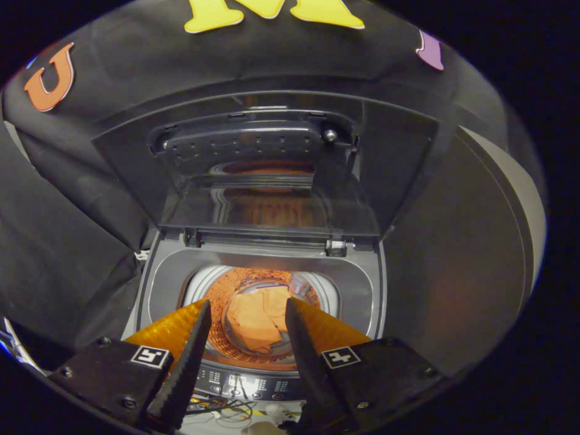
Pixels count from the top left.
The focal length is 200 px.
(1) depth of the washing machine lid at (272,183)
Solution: ~198 millimetres
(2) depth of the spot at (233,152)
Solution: ~162 millimetres
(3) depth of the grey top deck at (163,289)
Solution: ~272 millimetres
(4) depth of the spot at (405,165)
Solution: ~168 millimetres
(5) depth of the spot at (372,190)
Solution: ~198 millimetres
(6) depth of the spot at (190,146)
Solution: ~153 millimetres
